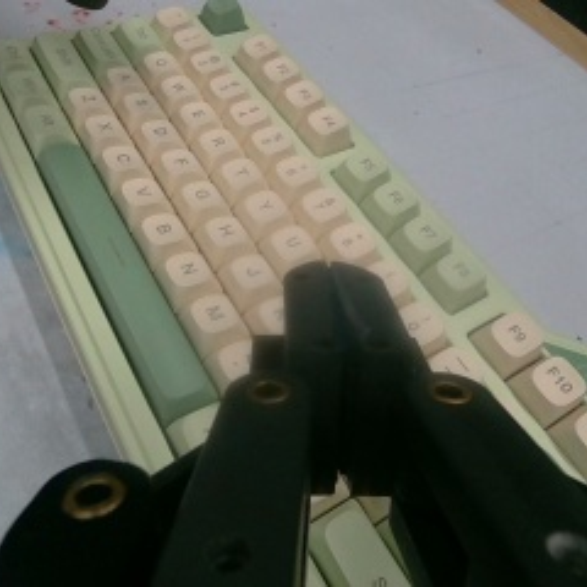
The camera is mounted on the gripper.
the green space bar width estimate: 1.7 cm
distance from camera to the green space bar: 15.7 cm
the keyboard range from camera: 20.1 cm
